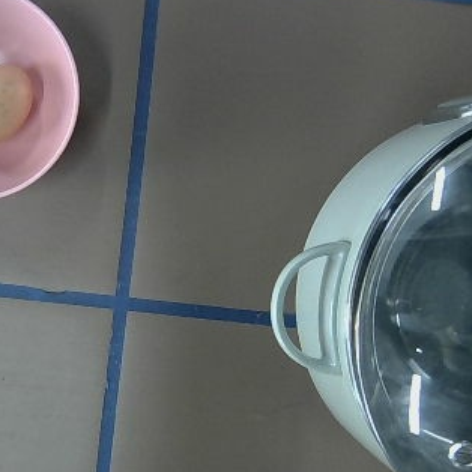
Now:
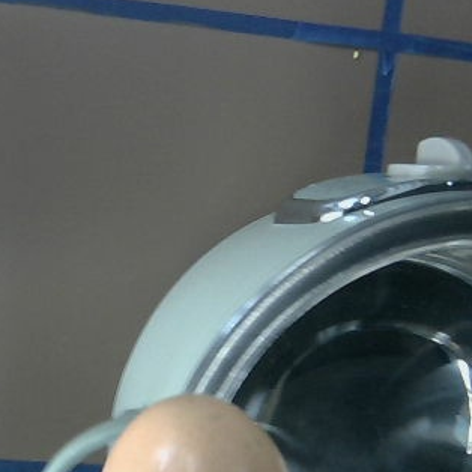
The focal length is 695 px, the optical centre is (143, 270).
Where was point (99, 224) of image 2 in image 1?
[284, 137]
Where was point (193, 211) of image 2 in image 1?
[353, 127]
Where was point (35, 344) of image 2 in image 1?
[236, 224]
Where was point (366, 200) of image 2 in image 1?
out of view
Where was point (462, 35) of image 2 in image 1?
out of view
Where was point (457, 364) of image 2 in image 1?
out of view
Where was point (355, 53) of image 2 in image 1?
out of view
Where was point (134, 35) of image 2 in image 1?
out of view
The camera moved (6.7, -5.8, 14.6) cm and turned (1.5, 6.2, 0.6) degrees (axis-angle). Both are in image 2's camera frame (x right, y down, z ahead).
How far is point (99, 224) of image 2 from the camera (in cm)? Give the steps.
In image 1: (284, 137)
Lens distortion: small
Without the rotation = (284, 137) rotated by (-1.5, -6.2, -0.6) degrees = (205, 157)
Shift in x = 205 - 99 = 106 px
Pixels from centre = 205 - 143 = 62 px
Depth = (focal length × move right - pixels from centre × move ahead) / shift = (695 × 6.7 - 62 × 14.6) / 106 = (4656.5 - 905.2) / 106 = 3751.3 / 106 = 35.4 cm
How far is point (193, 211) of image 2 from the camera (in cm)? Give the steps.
In image 1: (353, 127)
Lens distortion: small
Without the rotation = (353, 127) rotated by (-1.5, -6.2, -0.6) degrees = (271, 148)
Shift in x = 271 - 193 = 78 px
Pixels from centre = 271 - 143 = 128 px
Depth = (focal length × move right - pixels from centre × move ahead) / shift = (695 × 6.7 - 128 × 14.6) / 78 = (4656.5 - 1868.8) / 78 = 2787.7 / 78 = 35.7 cm
